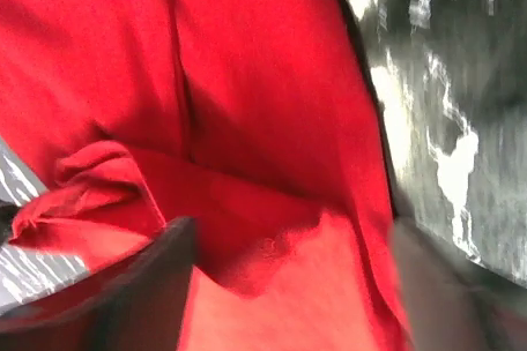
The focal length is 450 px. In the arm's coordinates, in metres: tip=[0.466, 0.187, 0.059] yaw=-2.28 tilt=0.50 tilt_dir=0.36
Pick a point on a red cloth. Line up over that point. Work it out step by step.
Red cloth: at (145, 35)
Going straight down, the gripper lands at: (337, 164)
Gap right in the image ≈ -0.081 m
Gap up in the image ≈ 0.042 m
Image right, in the arm's axes = (cos(yaw), sin(yaw)) = (cos(-2.28), sin(-2.28)) = (-0.651, -0.759)
Image up, in the arm's axes = (-sin(yaw), cos(yaw)) = (0.759, -0.651)
Move = gap right × image right + gap up × image up = -0.081 × (-0.651, -0.759) + 0.042 × (0.759, -0.651) = (0.085, 0.034) m
New position = tip + move = (0.466, 0.187) + (0.085, 0.034) = (0.551, 0.221) m
Length of the move = √(0.085² + 0.034²) = 0.092 m
Lined up before the move (within 0.02 m)? 0.092 ≥ 0.02, so no
